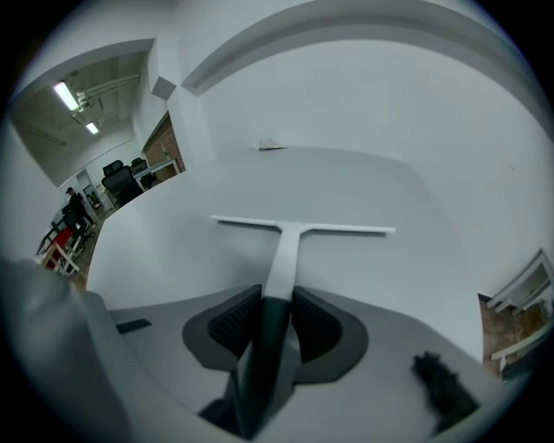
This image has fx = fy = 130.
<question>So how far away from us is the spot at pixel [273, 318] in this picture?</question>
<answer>Close to 8.2 cm.</answer>
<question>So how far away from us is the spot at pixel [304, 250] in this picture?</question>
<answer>Close to 14.2 cm.</answer>
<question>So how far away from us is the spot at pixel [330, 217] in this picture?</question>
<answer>Close to 17.7 cm.</answer>
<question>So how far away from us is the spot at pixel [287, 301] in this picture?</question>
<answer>Close to 9.1 cm.</answer>
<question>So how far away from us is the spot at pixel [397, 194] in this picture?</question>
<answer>Close to 22.3 cm.</answer>
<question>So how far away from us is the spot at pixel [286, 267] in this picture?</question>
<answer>Close to 10.8 cm.</answer>
